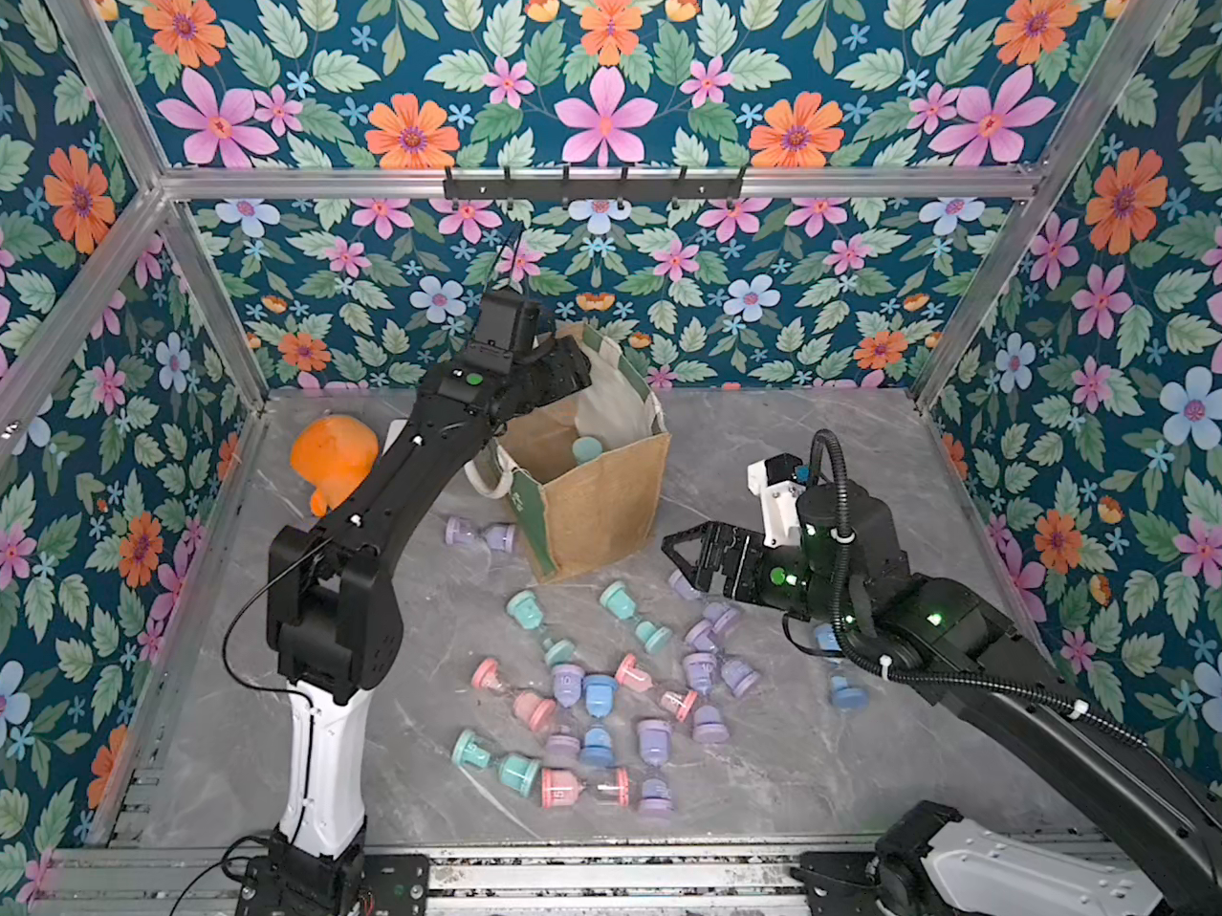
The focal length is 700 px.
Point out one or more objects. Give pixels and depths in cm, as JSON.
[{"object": "teal hourglass near bag", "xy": [558, 652], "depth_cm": 89.1}, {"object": "purple hourglass", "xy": [566, 679], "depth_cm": 87.0}, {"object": "purple hourglass right pair", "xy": [741, 679], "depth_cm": 87.2}, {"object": "teal hourglass", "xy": [615, 596], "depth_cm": 95.2}, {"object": "blue hourglass", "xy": [599, 689], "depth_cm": 87.7}, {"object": "black hook rail", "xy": [625, 189], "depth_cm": 93.4}]
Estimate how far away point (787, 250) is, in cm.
105.7
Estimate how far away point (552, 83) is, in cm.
85.8
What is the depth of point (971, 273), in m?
1.083
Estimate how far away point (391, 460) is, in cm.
60.0
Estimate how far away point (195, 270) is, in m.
1.033
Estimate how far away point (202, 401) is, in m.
1.109
